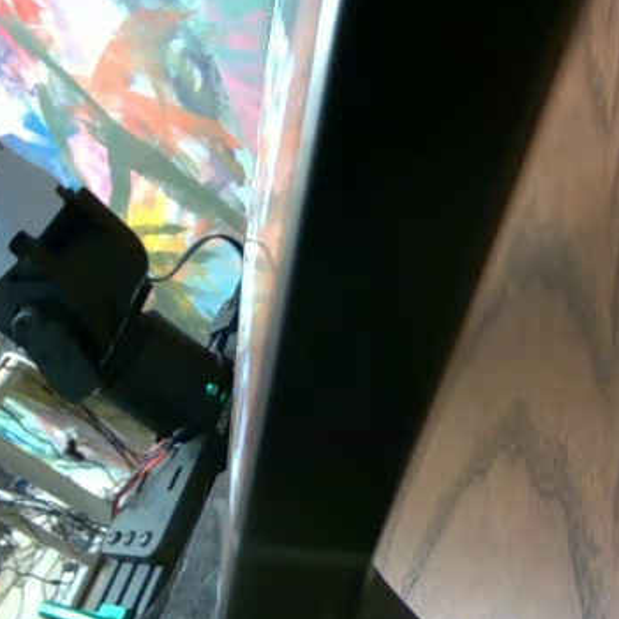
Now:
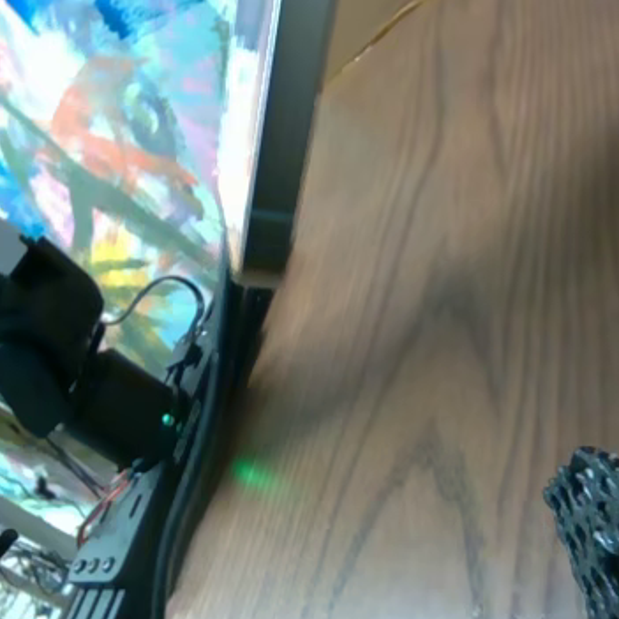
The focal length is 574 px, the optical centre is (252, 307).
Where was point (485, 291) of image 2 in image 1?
[587, 259]
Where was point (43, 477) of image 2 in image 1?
[73, 438]
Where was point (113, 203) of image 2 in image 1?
[152, 166]
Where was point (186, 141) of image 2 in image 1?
[229, 102]
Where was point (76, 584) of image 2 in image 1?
[110, 554]
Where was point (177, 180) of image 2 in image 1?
[218, 143]
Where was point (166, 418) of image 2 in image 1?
[210, 387]
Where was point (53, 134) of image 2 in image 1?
[93, 92]
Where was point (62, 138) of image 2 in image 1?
[102, 95]
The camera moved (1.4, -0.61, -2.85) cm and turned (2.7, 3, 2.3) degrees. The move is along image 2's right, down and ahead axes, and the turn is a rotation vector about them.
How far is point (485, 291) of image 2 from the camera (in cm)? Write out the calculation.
Match in image 1: (587, 259)
Lens distortion: small
With the camera's turn undone = (587, 259) rotated by (-2.7, -3, -2.3) degrees = (545, 275)
Disparity in x = 545 - 485 = 60 px
Pixels from centre = 545 - 252 = 293 px
Depth = (focal length * move right - pixels from centre * move ahead) / disparity = (574 * 1.4 - 293 * (-2.85)) / 60 = (803.6 - (-835.05)) / 60 = 1638.65 / 60 = 27.3 cm
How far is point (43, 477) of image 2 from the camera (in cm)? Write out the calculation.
Match in image 1: (73, 438)
Lens distortion: small
With the camera's turn undone = (73, 438) rotated by (-2.7, -3, -2.3) degrees = (43, 477)
Disparity in x = 43 - 43 = 0 px, too small to triangulate
Estimated depth ~ 252.9 cm
